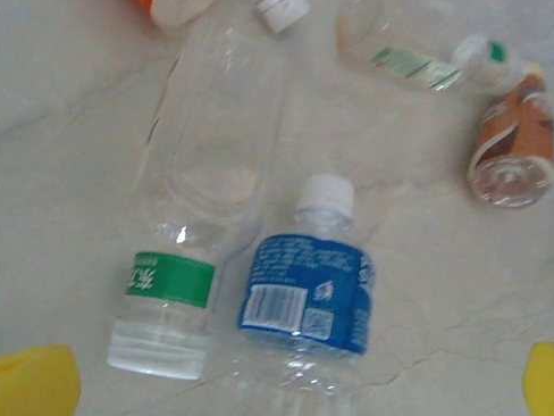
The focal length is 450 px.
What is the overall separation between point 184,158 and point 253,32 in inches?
4.16

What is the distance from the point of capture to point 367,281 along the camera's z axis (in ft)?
0.695

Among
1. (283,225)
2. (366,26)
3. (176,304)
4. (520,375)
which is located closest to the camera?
(176,304)

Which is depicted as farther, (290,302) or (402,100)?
(402,100)

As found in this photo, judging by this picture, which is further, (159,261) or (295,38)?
(295,38)

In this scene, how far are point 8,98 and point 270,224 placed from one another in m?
0.148

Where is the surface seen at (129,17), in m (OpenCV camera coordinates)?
(-0.084, -0.109, 0.255)

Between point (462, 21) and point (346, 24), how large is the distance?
95 millimetres

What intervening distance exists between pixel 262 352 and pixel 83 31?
19.8 centimetres

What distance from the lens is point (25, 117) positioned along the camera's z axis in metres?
0.217

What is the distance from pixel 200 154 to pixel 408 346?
181mm

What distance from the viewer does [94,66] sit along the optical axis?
0.783ft

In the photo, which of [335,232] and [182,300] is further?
[335,232]

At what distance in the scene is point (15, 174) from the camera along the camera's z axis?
0.209m

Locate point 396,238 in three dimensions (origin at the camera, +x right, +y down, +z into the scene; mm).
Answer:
(84, 21, 310)

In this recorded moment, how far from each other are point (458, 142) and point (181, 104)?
23.6 cm

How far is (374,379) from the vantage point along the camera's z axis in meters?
0.273

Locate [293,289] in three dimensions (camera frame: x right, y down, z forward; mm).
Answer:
(8, 36, 201)

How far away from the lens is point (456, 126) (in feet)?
1.225

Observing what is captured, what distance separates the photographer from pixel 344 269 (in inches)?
8.03

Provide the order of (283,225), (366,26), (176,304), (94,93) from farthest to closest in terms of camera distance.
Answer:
1. (366,26)
2. (283,225)
3. (94,93)
4. (176,304)

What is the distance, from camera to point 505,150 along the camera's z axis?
31.4 cm

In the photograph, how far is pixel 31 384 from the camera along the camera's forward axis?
0.081m
